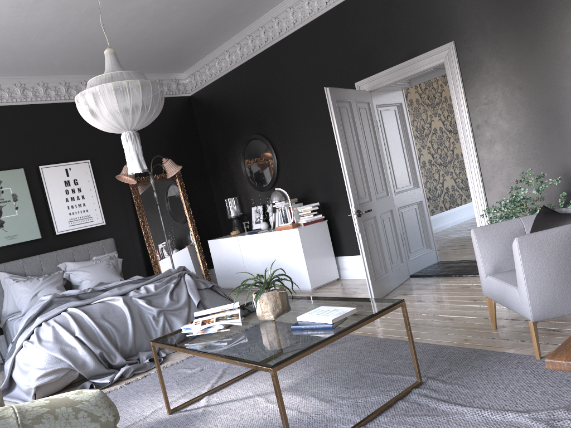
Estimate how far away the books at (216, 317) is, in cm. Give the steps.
Endpoints: (192, 324), (240, 313)
True span ≈ 33.4 cm
Apparent span = √((240 − 192)² + (324 − 313)²) = 49 px
Focal length ≈ 490 px
Distance from the camera = focal length × true span ÷ apparent span = 490 × 33.4 ÷ 49 = 334.0 cm
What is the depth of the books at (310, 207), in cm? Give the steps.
Endpoints: (298, 208), (320, 205)
True span ≈ 31.0 cm
Apparent span = √((320 − 298)² + (208 − 205)²) = 22 px
Distance from the camera = focal length × true span ÷ apparent span = 490 × 31.0 ÷ 22 = 690.5 cm
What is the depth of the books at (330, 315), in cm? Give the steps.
Endpoints: (297, 320), (356, 308)
True span ≈ 36.6 cm
Apparent span = √((356 − 297)² + (320 − 308)²) = 60 px
Distance from the camera = focal length × true span ÷ apparent span = 490 × 36.6 ÷ 60 = 298.9 cm
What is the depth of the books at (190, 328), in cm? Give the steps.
Endpoints: (181, 329), (223, 325)
True span ≈ 29.3 cm
Apparent span = √((223 − 181)² + (329 − 325)²) = 42 px
Distance from the camera = focal length × true span ÷ apparent span = 490 × 29.3 ÷ 42 = 341.8 cm
